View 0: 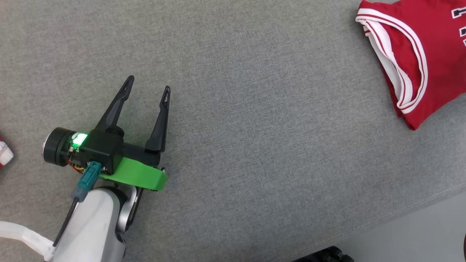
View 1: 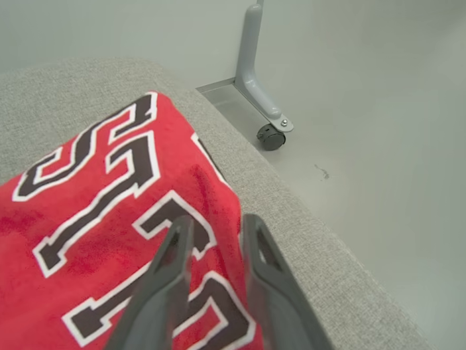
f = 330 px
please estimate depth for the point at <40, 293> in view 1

11.8 cm

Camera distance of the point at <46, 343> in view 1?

10.8 cm

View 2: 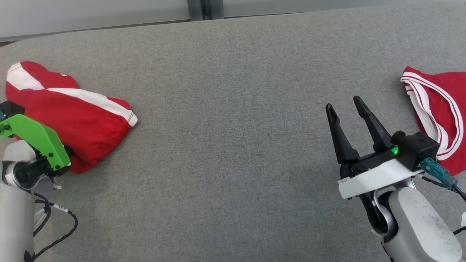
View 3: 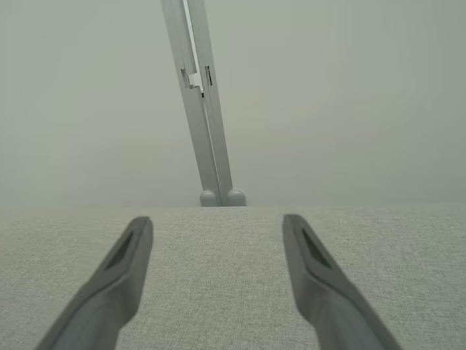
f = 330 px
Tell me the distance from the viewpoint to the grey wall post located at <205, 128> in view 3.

69.0 cm

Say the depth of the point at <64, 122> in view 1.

24.4 cm

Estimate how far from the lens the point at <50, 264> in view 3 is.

33.8 cm

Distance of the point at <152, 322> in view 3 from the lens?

24.7 cm

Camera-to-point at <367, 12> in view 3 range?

54.3 cm

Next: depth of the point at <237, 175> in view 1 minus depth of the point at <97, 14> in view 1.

-29.9 cm

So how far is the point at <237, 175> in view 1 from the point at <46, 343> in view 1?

16.4 cm

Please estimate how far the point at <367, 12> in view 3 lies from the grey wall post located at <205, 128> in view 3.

34.2 cm

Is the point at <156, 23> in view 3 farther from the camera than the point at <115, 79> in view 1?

yes

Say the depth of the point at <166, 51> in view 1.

66.8 cm

